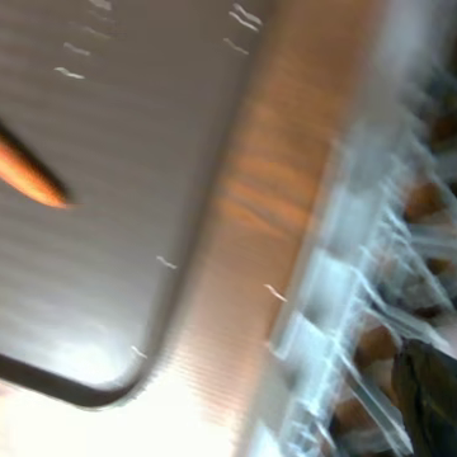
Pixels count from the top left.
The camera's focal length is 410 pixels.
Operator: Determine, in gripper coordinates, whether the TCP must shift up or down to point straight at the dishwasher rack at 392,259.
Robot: Down.
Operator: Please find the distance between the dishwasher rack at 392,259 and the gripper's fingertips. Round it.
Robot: 10 in.
